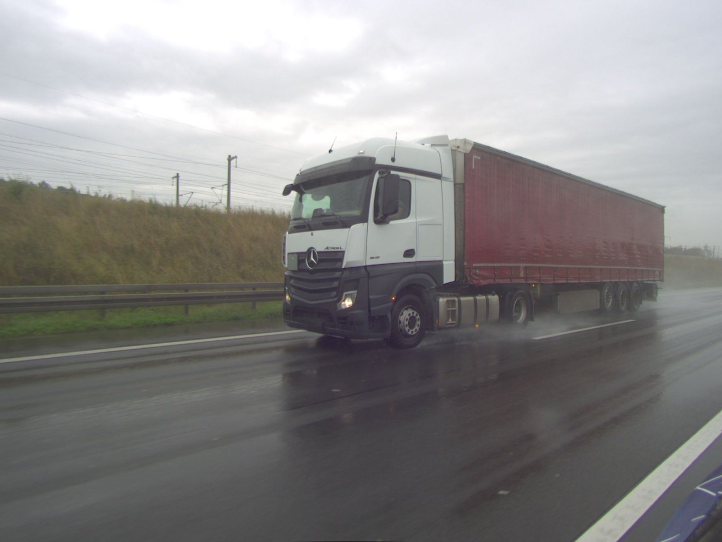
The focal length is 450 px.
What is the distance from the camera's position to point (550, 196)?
37.8 ft

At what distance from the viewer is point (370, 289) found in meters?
7.71

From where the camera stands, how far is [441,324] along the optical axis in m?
8.84

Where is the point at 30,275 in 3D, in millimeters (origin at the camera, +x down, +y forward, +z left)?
(125, 12297, 9231)

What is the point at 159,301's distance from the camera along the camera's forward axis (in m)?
11.1

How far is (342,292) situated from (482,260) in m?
3.24

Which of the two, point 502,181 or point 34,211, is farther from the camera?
point 34,211

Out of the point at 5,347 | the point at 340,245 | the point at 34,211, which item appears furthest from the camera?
the point at 34,211

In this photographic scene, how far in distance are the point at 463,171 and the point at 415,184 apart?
44.1 inches

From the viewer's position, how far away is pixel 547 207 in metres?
11.4

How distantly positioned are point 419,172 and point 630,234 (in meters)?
10.6

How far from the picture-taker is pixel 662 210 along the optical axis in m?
17.4

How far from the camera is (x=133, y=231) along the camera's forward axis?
16515 millimetres

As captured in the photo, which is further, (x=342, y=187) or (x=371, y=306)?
(x=342, y=187)

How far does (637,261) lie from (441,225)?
34.5 feet

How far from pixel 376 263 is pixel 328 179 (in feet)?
6.97

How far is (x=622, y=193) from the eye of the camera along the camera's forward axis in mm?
14705

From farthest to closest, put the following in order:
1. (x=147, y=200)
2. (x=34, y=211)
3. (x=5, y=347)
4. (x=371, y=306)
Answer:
(x=147, y=200) > (x=34, y=211) > (x=5, y=347) > (x=371, y=306)

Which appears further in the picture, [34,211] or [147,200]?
[147,200]

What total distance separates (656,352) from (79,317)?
466 inches

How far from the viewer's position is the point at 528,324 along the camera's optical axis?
32.3ft

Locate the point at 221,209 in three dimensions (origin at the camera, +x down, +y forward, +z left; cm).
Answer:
(-289, 2184, 686)

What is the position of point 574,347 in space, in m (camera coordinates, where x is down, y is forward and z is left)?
(1.37, 8.52, -4.00)
